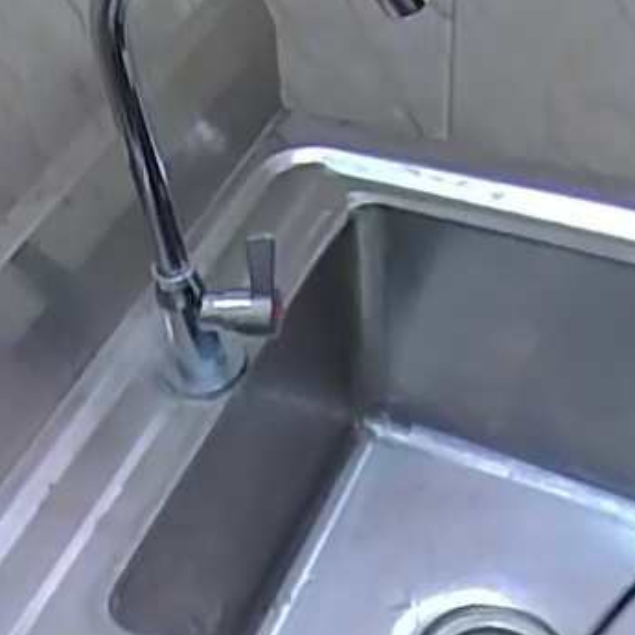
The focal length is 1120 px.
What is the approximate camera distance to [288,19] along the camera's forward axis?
0.955 m

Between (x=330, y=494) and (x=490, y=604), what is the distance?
149mm

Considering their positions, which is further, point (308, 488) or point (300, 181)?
point (308, 488)

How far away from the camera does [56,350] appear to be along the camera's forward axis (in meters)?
0.670

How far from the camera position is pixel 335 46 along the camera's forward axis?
1.021 m

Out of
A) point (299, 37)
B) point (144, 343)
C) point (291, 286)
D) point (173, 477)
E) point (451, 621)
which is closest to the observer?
point (173, 477)

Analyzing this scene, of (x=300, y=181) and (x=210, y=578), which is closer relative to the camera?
(x=210, y=578)

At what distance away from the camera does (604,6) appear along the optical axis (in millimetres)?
857

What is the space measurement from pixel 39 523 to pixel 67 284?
5.56 inches

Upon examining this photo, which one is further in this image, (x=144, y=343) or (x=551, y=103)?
(x=551, y=103)

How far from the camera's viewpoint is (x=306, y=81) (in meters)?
1.046

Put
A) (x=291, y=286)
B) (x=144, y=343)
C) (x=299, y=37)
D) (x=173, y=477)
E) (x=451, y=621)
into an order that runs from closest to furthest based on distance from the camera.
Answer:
(x=173, y=477), (x=144, y=343), (x=291, y=286), (x=451, y=621), (x=299, y=37)

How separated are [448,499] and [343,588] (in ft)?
0.375

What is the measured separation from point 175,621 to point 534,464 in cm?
35.0

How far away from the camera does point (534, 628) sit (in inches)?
33.49

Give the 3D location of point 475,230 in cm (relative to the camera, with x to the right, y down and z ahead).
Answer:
(10.7, -6.0, 77.6)

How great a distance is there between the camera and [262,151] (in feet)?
2.718

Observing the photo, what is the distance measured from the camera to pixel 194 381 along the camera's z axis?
2.215 feet

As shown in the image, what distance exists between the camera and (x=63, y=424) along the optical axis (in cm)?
65.9

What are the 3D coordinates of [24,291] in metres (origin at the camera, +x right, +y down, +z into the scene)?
(-0.171, -0.015, 0.647)

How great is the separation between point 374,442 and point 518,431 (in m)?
0.116

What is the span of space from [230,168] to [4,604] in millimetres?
356

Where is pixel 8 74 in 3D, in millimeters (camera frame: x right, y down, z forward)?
(-203, -159, 716)
